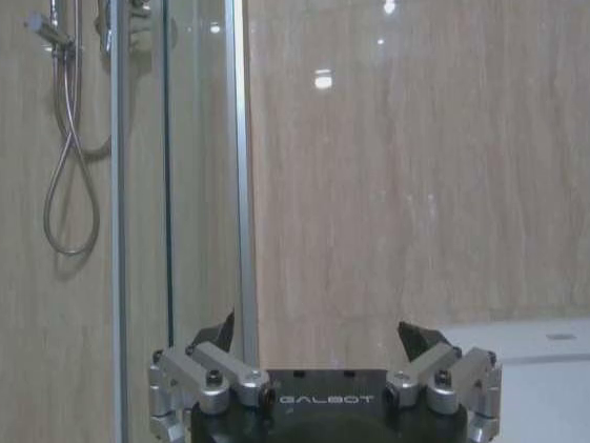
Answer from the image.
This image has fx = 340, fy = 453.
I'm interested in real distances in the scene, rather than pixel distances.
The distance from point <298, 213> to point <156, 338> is 48.7 centimetres.
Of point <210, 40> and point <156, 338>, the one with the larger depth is point <210, 40>.
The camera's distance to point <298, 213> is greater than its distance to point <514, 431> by 43.3 centimetres.
